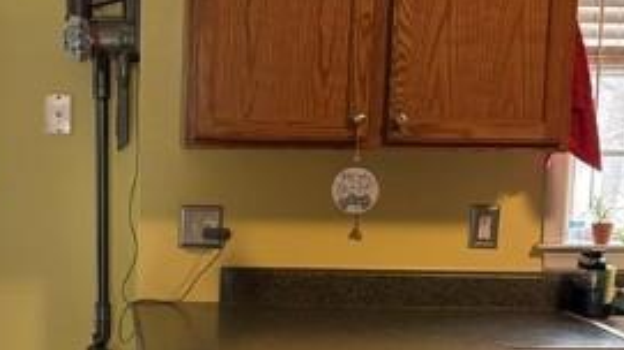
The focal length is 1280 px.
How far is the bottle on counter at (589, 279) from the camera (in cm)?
353.1
